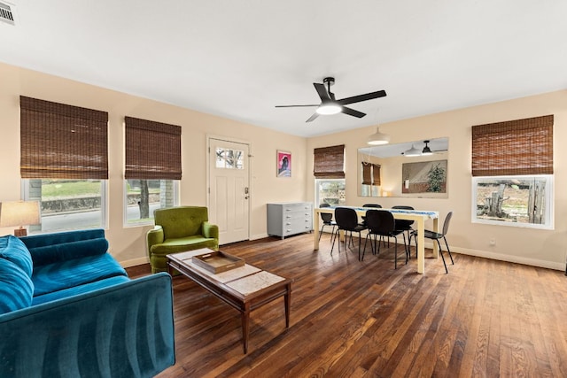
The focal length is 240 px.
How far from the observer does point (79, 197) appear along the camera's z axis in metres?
3.17

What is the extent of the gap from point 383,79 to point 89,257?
383cm

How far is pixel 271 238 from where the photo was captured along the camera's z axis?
17.2 feet

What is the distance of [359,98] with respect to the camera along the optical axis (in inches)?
107

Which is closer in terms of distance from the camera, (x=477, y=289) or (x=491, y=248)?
(x=477, y=289)

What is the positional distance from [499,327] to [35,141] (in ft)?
16.4

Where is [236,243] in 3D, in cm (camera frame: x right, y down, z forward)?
(-95, 108, 483)

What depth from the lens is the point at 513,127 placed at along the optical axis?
11.8 ft

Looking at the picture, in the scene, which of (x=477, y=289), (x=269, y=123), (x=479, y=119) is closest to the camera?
(x=477, y=289)

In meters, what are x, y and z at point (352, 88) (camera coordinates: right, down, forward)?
(0.92, -1.35, 3.22)

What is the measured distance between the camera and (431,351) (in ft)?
5.59

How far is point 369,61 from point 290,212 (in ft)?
11.1

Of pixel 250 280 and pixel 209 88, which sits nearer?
pixel 250 280

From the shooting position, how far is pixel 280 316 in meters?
2.15

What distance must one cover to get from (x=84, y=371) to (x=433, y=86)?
4.17m

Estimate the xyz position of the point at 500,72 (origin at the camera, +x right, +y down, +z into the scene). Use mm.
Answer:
(2518, -1354, 2795)

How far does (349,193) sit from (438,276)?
106 inches

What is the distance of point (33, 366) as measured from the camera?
98 centimetres

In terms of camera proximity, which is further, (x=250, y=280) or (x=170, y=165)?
(x=170, y=165)

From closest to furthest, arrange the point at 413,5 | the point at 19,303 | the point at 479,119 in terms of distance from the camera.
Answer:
the point at 19,303, the point at 413,5, the point at 479,119

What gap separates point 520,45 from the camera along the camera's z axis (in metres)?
2.28

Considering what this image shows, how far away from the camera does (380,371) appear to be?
1531mm

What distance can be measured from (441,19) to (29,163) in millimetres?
4366
